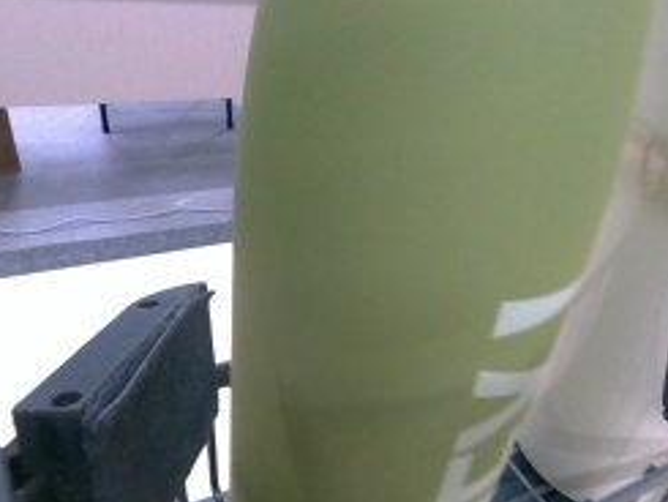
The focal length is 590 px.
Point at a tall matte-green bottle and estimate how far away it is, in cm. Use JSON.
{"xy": [440, 75], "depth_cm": 7.8}
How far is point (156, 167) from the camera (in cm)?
188.3
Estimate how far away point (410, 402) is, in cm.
10.2
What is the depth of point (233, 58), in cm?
154.6
